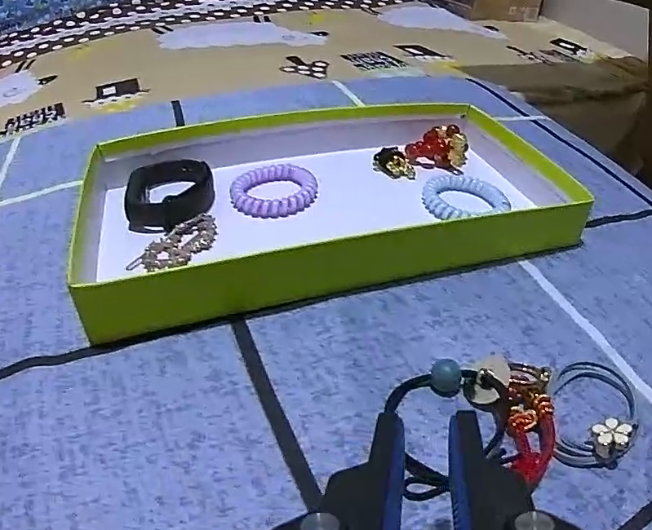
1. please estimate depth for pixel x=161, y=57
825 mm.
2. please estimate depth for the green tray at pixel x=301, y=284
225 mm.
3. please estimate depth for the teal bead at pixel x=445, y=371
192 mm.
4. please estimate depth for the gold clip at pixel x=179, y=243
265 mm.
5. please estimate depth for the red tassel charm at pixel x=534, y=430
178 mm.
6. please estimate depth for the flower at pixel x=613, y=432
159 mm.
